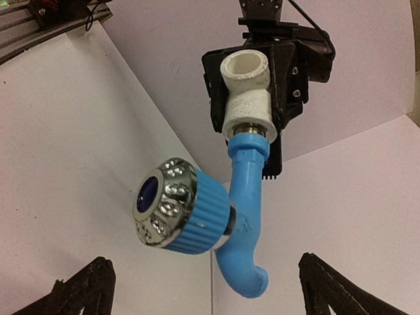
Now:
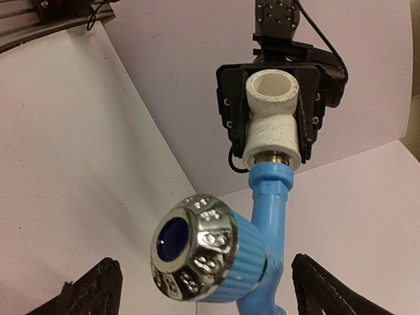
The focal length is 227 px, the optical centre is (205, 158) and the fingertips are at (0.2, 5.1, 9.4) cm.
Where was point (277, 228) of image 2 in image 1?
[252, 192]
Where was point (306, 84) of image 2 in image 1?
[280, 60]
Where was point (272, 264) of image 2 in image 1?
[243, 222]
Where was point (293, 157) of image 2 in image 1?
[266, 127]
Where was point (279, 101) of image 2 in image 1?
[249, 77]
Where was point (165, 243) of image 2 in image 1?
[144, 199]
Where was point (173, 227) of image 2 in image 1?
[150, 185]
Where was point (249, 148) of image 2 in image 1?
[225, 122]
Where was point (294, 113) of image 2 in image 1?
[268, 88]
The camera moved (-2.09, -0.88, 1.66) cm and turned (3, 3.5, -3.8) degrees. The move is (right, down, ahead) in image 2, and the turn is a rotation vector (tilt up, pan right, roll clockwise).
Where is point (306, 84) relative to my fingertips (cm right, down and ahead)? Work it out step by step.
Same point in image 1: (280, 60)
Lens distortion: too large to triangulate
Depth by eye ≈ 14.5 cm
Right of the camera ≈ 7.2 cm
Down from the camera ≈ -5.2 cm
From the fingertips = (right, down, depth) - fingertips = (7.2, -5.2, 14.5) - (0.2, 5.1, 9.4) = (7.0, -10.3, 5.1) cm
Would the fingertips close on that exact spot? no
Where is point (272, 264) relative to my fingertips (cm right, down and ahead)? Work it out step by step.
Same point in image 1: (243, 222)
Lens distortion: too large to triangulate
Depth by eye ≈ 8.7 cm
Right of the camera ≈ 2.9 cm
Down from the camera ≈ 4.6 cm
From the fingertips = (right, down, depth) - fingertips = (2.9, 4.6, 8.7) - (0.2, 5.1, 9.4) = (2.7, -0.5, -0.7) cm
Would the fingertips close on that exact spot? maybe
